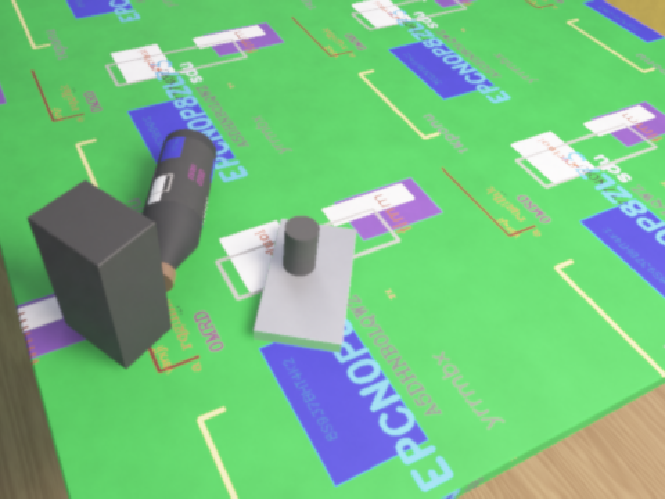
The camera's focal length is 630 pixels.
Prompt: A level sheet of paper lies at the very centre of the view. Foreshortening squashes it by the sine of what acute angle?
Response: approx. 47 deg

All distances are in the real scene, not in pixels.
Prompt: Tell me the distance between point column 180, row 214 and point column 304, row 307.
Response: approx. 15 centimetres

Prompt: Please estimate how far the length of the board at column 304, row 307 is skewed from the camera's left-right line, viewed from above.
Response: approx. 83 deg

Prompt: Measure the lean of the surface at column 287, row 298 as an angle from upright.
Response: approx. 90 deg

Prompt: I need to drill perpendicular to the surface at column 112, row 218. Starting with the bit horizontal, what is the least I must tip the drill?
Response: approx. 90 deg

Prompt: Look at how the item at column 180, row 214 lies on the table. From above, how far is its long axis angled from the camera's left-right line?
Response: approx. 90 deg

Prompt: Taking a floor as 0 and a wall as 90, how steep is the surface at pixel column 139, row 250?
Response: approx. 90 deg

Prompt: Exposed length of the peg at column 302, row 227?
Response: approx. 5 centimetres

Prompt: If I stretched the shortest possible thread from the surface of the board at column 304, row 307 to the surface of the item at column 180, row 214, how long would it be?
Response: approx. 7 centimetres

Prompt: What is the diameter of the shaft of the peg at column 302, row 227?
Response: approx. 3 centimetres

